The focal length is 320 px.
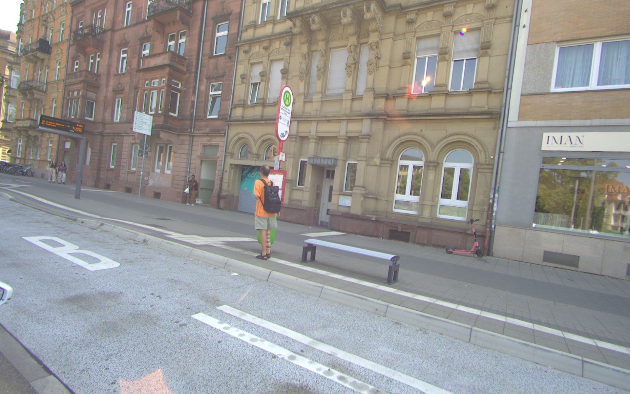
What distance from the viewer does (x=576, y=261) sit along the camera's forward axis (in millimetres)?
9992

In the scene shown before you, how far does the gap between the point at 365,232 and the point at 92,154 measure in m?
24.3

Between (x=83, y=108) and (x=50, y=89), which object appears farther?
(x=50, y=89)

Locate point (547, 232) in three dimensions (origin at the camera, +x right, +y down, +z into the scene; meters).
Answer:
(7.41, 0.83, 10.37)

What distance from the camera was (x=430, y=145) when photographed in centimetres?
1246

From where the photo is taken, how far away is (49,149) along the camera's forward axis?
31.4 metres

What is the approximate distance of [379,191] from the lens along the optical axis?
13.4 meters

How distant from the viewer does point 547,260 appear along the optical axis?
1036 centimetres

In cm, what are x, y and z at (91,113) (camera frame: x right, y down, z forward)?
(-1936, -763, 2790)

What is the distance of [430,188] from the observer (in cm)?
1241

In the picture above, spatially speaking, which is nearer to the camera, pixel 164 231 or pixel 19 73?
pixel 164 231

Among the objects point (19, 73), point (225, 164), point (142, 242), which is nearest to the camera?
point (142, 242)

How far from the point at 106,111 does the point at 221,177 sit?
14.6m

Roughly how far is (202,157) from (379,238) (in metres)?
11.9

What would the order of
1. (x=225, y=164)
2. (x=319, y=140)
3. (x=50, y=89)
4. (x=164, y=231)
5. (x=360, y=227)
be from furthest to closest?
(x=50, y=89)
(x=225, y=164)
(x=319, y=140)
(x=360, y=227)
(x=164, y=231)

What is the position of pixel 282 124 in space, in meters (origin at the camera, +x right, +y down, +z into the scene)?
(-0.74, -1.71, 7.11)

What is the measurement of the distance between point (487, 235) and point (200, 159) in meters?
15.8

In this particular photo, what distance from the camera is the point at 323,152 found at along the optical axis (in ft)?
49.4

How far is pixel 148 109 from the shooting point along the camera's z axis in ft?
67.0

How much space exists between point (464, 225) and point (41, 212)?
13930mm

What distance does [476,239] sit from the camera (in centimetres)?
1062

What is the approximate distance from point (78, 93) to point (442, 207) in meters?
28.3

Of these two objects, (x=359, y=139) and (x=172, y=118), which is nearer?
(x=359, y=139)
